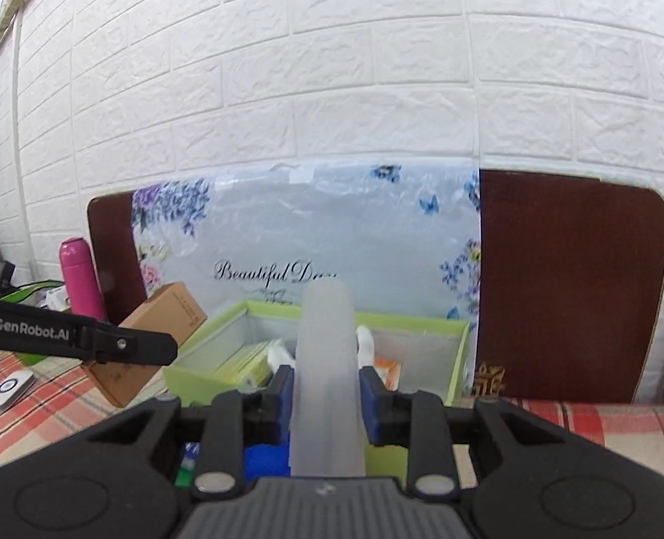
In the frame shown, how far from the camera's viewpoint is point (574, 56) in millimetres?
270

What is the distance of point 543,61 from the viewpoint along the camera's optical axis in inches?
11.25

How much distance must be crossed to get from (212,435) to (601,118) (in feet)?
1.332

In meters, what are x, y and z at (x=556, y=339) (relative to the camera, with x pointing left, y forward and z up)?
(-0.235, 0.336, -0.070)

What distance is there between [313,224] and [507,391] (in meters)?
0.288

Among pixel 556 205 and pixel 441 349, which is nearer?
pixel 556 205

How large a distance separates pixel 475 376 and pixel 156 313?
33.4 centimetres

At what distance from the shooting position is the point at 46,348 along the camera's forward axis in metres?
0.109

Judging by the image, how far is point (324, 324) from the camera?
149mm

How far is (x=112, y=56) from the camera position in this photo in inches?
18.97

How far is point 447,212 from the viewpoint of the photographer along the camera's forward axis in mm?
349

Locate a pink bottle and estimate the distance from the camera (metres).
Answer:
(80, 280), 0.543 metres

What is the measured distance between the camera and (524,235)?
32.6 cm

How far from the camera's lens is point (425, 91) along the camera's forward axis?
344 millimetres

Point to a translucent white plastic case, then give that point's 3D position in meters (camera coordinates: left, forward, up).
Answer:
(327, 361), at (0.001, 0.133, -0.033)

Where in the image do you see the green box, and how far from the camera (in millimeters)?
[460, 361], 300 millimeters

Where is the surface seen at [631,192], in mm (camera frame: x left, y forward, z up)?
(-289, 270, 77)

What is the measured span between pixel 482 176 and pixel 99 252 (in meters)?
0.634

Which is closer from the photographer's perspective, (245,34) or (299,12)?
(299,12)

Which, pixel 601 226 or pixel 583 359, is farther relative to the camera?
pixel 583 359
